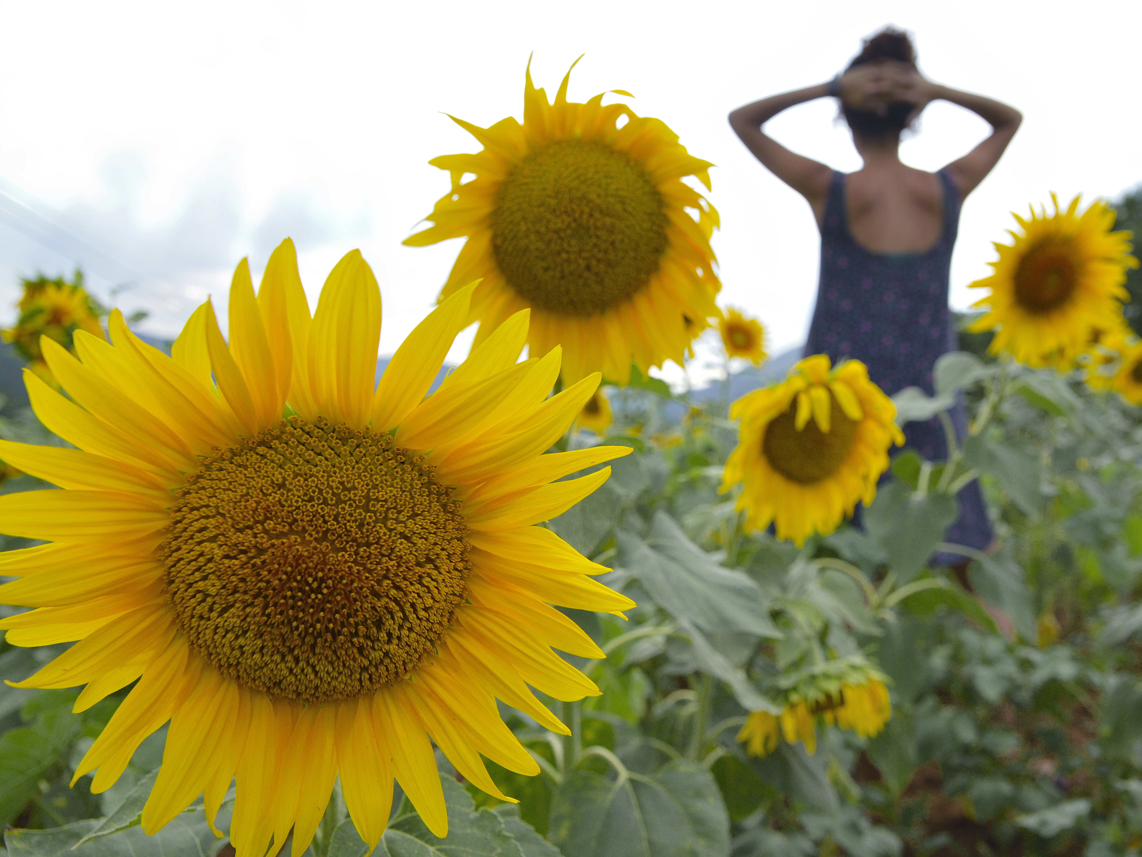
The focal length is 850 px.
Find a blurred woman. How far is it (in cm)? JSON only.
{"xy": [885, 233], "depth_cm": 201.2}
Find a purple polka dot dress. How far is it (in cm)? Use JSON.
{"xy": [894, 331], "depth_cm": 208.1}
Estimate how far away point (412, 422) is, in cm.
70.6
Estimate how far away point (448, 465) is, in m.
0.716
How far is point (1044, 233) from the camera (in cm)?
171.9
